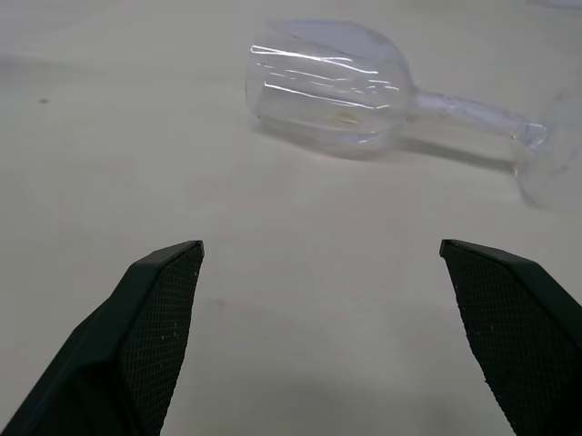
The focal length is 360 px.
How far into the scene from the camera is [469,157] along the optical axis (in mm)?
236

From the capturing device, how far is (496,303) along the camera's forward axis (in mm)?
78

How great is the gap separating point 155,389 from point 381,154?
7.95 inches

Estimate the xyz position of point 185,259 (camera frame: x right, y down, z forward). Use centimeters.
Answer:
(-2.5, 1.0, 8.8)

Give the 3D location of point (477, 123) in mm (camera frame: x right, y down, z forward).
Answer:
(127, -63, 238)

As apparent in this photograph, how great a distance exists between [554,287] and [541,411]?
0.90 inches

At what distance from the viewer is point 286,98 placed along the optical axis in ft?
0.77

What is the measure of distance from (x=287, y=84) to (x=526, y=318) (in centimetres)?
20.1

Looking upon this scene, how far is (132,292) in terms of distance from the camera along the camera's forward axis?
68 millimetres

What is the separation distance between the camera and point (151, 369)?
0.07 metres

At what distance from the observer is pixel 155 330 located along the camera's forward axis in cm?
6.9

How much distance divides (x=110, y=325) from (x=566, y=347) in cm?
7.8

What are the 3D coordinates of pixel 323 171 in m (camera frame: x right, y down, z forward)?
(0.023, -0.029, 0.222)

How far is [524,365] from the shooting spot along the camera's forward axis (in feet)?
0.23

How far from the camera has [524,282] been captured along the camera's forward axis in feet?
0.23

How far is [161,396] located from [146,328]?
16 mm

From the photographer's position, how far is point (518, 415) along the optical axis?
70 mm
